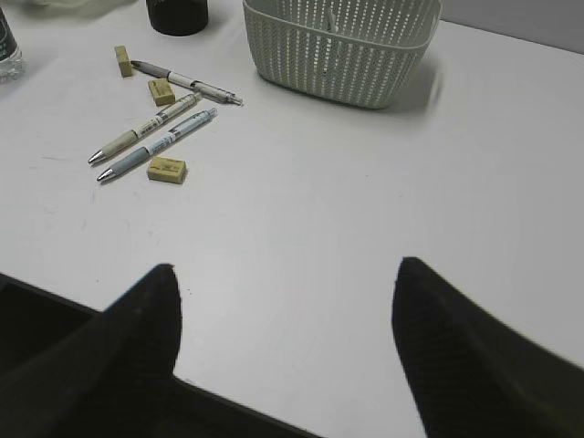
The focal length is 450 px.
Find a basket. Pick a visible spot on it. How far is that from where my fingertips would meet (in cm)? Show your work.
Where the fingertips would meet: pixel (289, 295), depth ≈ 12.1 cm
Basket: pixel (343, 41), depth ≈ 44.8 cm
Ahead = object depth - fingertip depth = 44.8 - 12.1 = 32.7 cm
Right of the fingertips ≈ 5.1 cm
Down from the fingertips ≈ -18.5 cm
Total distance = √(ahead² + right² + down²) = √(32.7² + 5.1² + (-18.5)²) = 37.9 cm
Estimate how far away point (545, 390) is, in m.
0.065
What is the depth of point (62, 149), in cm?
44.9
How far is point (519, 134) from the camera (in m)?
0.506
